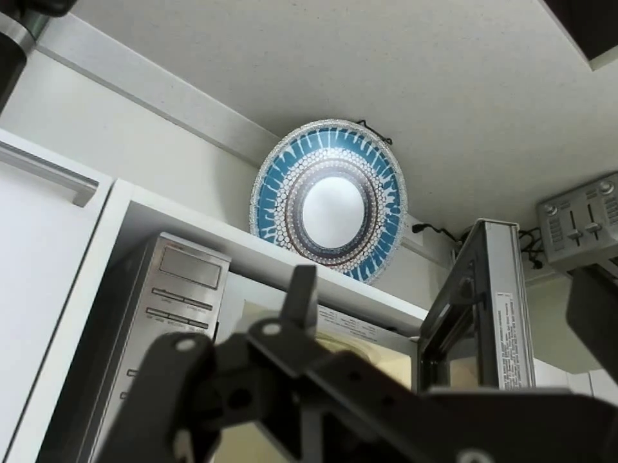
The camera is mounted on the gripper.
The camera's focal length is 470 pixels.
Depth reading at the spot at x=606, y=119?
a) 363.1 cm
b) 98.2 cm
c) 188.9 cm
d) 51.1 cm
b
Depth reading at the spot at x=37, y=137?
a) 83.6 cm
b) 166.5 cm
a
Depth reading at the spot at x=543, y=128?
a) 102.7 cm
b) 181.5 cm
a
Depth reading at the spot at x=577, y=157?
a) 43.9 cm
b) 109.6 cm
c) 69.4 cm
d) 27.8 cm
b
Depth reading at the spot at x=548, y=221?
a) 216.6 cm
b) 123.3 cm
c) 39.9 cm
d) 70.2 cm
b
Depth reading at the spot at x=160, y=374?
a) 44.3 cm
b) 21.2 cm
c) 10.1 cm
c
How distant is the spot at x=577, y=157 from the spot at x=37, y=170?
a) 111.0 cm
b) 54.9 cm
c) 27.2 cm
a
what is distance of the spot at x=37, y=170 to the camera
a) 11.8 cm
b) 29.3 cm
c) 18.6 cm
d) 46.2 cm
d
